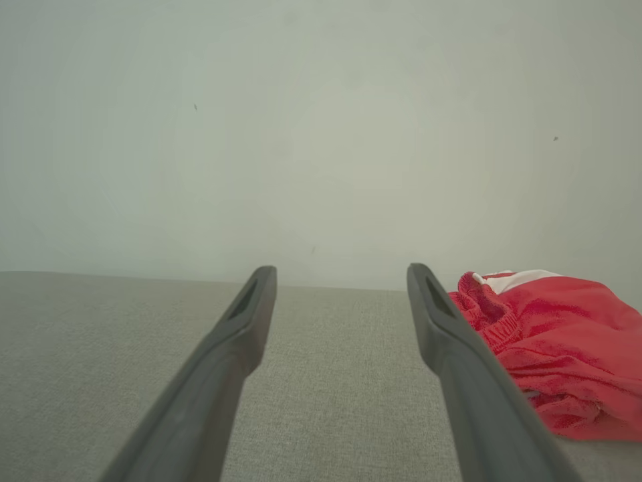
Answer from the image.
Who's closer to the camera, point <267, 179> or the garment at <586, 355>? The garment at <586, 355> is in front.
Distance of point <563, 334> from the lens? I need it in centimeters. The depth is 23 centimeters.
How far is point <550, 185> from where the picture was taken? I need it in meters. Maybe 0.51 meters.
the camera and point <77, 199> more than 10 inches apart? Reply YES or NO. YES
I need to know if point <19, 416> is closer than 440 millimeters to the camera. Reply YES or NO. YES
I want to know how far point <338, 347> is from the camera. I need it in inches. It's about 13 inches away.
